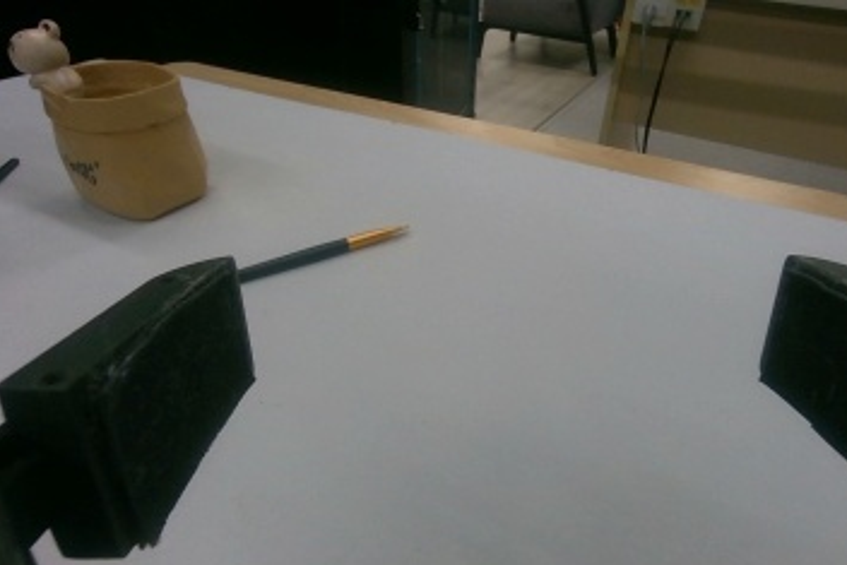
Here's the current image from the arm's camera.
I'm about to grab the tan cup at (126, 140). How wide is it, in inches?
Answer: 3.0 in
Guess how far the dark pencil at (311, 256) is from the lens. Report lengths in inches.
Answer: 11.7 in
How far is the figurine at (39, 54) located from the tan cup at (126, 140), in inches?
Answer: 2.4 in
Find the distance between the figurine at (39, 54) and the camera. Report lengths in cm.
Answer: 28.5 cm
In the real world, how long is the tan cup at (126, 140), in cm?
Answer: 10.6 cm
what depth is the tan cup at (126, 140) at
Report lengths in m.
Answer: 0.297 m
